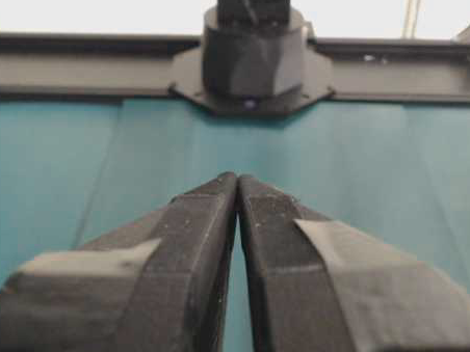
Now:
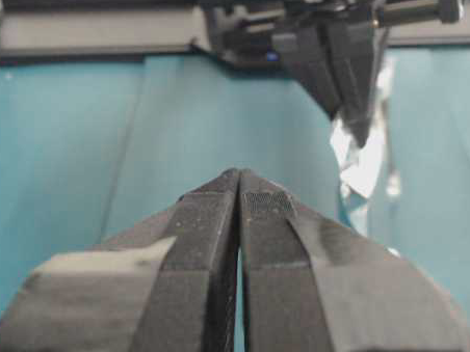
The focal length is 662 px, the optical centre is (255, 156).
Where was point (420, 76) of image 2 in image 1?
[394, 129]
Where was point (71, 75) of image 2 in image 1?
[47, 113]
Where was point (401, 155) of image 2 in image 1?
[374, 201]
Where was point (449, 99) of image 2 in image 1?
[422, 151]
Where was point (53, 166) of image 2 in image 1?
[22, 198]
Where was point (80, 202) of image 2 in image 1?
[48, 234]
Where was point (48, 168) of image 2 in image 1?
[17, 199]
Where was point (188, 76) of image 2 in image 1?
[165, 119]
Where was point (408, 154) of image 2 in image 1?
[380, 200]
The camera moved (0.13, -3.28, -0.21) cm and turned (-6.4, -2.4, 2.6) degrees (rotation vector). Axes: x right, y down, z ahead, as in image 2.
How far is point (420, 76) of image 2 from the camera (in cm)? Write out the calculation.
Match in image 1: (394, 129)
Lens distortion: small
Without the rotation = (394, 129) rotated by (6.4, 2.4, -2.6) degrees = (422, 47)
Disparity in y = 47 − 76 = -29 px
Pixels from centre = 47 − 156 = -109 px
Depth = (focal length × move down − pixels from centre × move ahead) ÷ disparity = (662 × (-3.28) − (-109) × (-0.21)) ÷ (-29) = (-2171.36 − 22.89) ÷ (-29) = -2194.25 ÷ (-29) = 75.7 cm
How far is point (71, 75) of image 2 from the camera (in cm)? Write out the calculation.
Match in image 1: (47, 113)
Lens distortion: small
Without the rotation = (47, 113) rotated by (6.4, 2.4, -2.6) degrees = (71, 48)
Disparity in y = 48 − 75 = -27 px
Pixels from centre = 48 − 156 = -108 px
Depth = (focal length × move down − pixels from centre × move ahead) ÷ disparity = (662 × (-3.28) − (-108) × (-0.21)) ÷ (-27) = (-2171.36 − 22.68) ÷ (-27) = -2194.04 ÷ (-27) = 81.3 cm
